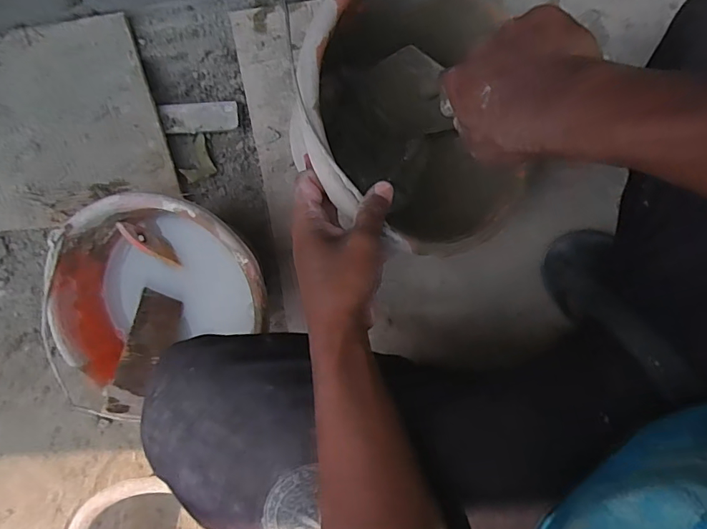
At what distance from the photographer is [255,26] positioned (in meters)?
0.562

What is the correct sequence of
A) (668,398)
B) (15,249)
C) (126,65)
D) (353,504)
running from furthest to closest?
(15,249), (126,65), (668,398), (353,504)

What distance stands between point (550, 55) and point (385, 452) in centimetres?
25.9

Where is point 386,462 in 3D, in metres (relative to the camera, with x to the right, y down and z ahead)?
(0.021, 0.126, 0.310)

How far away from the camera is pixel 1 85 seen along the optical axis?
597 mm

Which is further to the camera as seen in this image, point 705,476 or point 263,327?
point 263,327

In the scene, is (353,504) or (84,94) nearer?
(353,504)

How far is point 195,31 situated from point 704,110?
536 millimetres

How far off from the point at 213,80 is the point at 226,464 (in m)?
0.464

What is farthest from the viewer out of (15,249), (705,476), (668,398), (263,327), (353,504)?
(15,249)

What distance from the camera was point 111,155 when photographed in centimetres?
62.6

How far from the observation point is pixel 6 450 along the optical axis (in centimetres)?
71.3

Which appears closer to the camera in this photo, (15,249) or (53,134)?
(53,134)

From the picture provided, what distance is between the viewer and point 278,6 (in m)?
0.555

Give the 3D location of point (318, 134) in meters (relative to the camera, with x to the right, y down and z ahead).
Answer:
(-0.026, -0.098, 0.366)

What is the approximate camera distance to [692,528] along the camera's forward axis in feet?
0.687

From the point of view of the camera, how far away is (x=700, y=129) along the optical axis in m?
0.226

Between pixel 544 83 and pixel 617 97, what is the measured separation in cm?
4.1

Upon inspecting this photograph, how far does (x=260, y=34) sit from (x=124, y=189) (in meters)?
0.268

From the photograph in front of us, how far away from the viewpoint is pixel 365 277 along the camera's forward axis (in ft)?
1.114

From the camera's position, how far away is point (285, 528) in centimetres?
34.0

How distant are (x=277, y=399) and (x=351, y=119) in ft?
0.991

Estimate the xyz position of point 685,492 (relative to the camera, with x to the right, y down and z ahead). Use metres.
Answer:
(0.151, 0.103, 0.222)
